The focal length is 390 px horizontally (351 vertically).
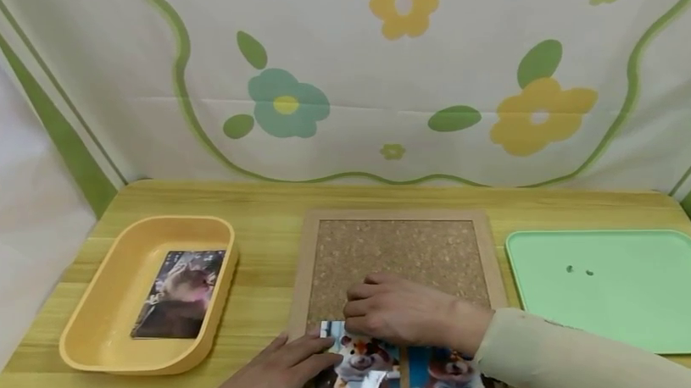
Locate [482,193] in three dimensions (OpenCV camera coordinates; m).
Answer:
(0.244, -0.002, 0.681)

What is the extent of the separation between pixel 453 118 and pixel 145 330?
1.767 feet

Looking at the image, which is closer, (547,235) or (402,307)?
(402,307)

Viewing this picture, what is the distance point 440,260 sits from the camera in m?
0.580

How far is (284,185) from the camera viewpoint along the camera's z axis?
0.727m

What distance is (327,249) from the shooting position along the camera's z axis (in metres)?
0.609

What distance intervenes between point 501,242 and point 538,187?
0.171m

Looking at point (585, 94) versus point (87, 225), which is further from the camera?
point (87, 225)

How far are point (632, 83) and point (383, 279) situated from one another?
47.0 centimetres

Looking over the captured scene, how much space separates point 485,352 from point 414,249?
9.80 inches

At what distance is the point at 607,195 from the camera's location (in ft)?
2.202

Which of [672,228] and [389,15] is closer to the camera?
[389,15]

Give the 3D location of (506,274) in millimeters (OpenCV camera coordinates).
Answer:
(240, 133, 561)

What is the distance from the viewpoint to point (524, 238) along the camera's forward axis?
1.979 ft

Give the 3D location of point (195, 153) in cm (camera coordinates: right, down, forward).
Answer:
(-25.6, -7.5, 71.5)

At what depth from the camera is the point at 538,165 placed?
2.126 ft

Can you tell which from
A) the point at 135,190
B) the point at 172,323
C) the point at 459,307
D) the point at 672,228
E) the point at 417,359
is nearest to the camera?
the point at 459,307

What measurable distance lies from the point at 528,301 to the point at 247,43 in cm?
55.0

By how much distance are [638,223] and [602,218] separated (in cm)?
6.1

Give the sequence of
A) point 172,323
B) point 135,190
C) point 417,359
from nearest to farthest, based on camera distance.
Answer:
1. point 417,359
2. point 172,323
3. point 135,190

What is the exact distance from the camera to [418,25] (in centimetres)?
49.8

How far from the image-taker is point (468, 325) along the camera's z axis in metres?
0.397

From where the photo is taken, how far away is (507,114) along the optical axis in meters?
0.579
